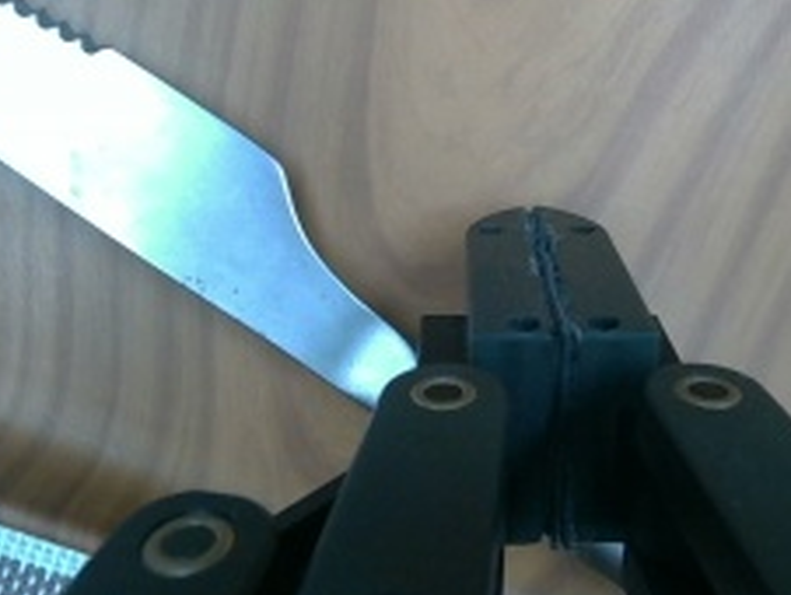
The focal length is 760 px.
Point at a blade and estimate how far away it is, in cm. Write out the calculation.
Location: (61, 106)
Edges: (35, 181), (118, 56)
Size in pixels = sqrt((118 - 35)^2 + (181 - 56)^2) = 150 px
True size ≈ 2.0 cm
Distance = focal length * true size / size in pixels = 760 * 2.0 / 150 = 10.1 cm
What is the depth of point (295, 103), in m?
0.10
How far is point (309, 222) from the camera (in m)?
0.11
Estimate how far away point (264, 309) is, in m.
0.11
